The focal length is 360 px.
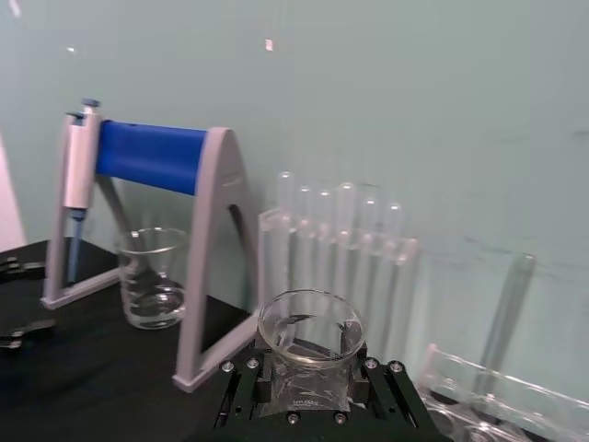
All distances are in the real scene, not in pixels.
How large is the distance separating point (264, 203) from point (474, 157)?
0.250 meters

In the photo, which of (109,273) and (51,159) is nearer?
(109,273)

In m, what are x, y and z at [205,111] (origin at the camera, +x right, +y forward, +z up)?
(-0.116, 0.484, 0.146)

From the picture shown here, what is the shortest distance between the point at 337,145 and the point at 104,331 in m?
0.386

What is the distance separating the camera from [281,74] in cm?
40.3

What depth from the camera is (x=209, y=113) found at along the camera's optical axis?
0.480m

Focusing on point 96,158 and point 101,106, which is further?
point 101,106

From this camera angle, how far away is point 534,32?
272mm

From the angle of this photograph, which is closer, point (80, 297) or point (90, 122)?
point (90, 122)

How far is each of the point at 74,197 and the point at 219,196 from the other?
0.216 m

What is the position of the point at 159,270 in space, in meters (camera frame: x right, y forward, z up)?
(-0.170, 0.465, -0.063)

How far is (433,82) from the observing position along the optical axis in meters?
0.319

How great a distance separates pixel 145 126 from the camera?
0.425m

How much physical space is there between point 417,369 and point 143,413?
0.295 metres

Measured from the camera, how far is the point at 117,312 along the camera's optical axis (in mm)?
522

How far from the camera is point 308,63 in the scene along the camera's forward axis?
1.251 ft

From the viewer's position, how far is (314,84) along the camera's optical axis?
0.384m

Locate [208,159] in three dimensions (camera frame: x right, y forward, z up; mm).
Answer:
(-83, 359, 61)

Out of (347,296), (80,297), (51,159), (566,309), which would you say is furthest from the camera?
(51,159)

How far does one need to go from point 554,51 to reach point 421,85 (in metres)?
0.098

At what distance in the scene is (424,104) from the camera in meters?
0.328

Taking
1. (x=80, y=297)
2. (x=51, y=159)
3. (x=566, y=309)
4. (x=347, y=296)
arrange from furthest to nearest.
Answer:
(x=51, y=159)
(x=80, y=297)
(x=347, y=296)
(x=566, y=309)

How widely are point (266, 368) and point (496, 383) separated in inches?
12.43
